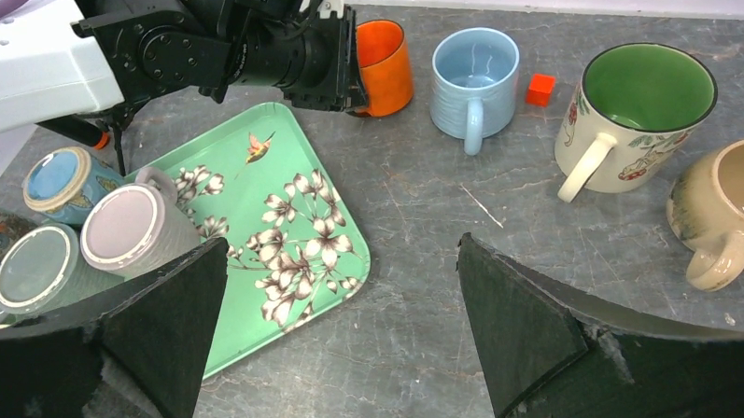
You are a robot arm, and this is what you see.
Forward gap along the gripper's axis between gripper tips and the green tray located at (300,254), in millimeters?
Close to 163 mm.
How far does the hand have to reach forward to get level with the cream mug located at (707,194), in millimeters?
The cream mug located at (707,194) is 125 mm ahead.
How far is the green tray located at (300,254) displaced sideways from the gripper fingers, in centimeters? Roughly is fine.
5 cm to the left, roughly.
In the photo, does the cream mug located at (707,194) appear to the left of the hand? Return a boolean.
false
